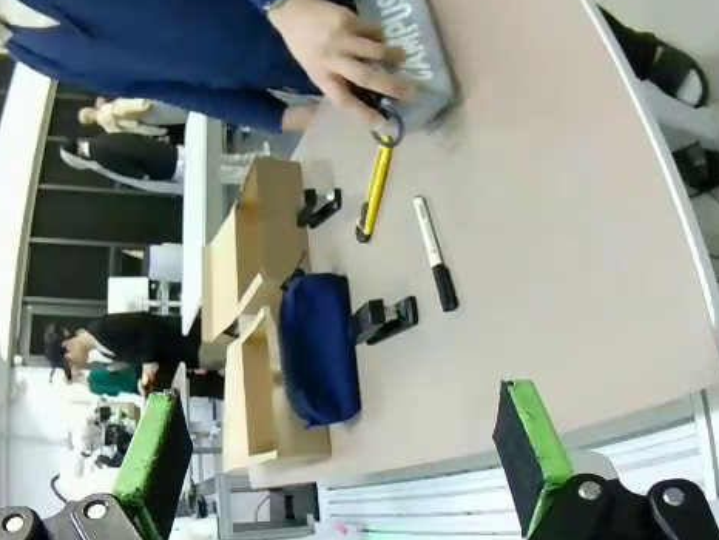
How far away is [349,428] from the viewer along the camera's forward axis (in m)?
0.713

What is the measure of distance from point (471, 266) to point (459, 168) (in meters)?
0.096

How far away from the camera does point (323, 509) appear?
1.086 meters

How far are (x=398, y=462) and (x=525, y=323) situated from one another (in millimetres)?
247

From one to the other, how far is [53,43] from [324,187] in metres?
0.485

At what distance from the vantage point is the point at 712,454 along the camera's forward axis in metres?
0.305

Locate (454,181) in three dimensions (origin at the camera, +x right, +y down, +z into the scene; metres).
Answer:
(0.094, -0.086, 0.539)

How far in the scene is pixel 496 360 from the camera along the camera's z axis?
476mm

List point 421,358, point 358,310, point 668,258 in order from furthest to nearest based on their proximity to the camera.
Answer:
1. point 358,310
2. point 421,358
3. point 668,258

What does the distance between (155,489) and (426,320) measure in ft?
1.558

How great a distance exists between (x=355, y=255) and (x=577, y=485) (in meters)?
0.621

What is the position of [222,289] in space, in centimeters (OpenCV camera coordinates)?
(-24.3, 3.5, 97.8)

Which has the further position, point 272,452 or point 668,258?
point 272,452

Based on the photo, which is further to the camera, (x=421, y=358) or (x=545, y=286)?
(x=421, y=358)

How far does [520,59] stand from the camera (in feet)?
1.495

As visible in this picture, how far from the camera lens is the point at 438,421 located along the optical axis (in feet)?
1.773

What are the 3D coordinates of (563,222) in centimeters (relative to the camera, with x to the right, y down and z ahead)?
(15.9, -3.6, 41.4)

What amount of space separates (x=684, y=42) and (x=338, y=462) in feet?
3.947

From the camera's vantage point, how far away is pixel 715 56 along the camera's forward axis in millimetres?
1040

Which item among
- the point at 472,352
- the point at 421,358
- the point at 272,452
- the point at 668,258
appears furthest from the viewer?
the point at 272,452

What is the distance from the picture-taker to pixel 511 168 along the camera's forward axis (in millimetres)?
468

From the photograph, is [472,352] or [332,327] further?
[332,327]

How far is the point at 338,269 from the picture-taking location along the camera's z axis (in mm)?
753
